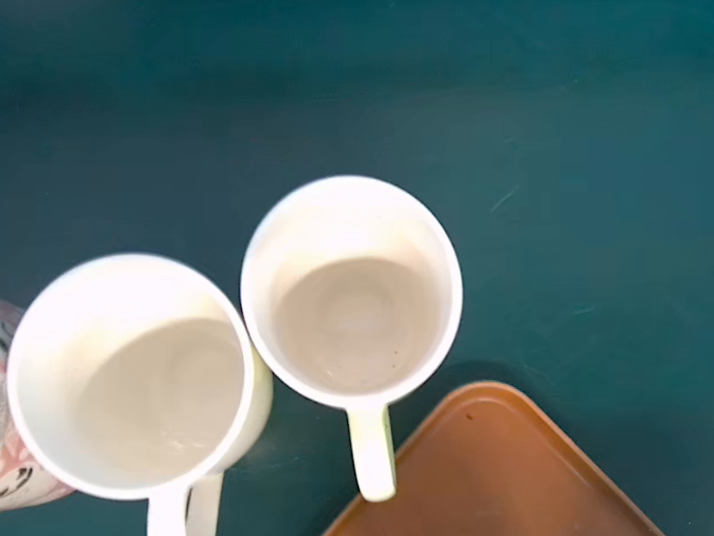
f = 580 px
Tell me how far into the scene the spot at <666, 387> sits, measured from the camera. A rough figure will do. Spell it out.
three hundred ten millimetres

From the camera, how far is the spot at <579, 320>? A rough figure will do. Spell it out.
three hundred twenty-two millimetres

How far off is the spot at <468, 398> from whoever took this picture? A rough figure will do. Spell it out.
three hundred eleven millimetres

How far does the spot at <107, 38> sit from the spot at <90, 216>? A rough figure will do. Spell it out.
ninety-five millimetres

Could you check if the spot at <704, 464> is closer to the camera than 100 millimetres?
nope

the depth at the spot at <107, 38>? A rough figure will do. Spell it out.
three hundred seventy-three millimetres

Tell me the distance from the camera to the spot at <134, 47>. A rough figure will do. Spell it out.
three hundred seventy-one millimetres

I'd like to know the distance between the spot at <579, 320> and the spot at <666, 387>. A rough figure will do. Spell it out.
sixty-five millimetres

